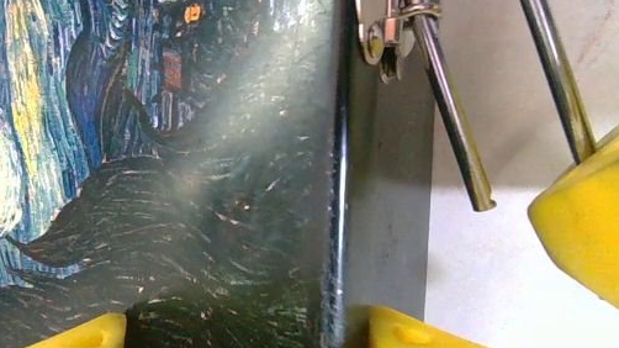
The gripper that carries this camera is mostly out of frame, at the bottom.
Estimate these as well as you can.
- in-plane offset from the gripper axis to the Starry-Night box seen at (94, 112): 1.2 inches to the left, 1.6 inches up
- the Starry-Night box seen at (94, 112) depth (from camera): 3.6 inches
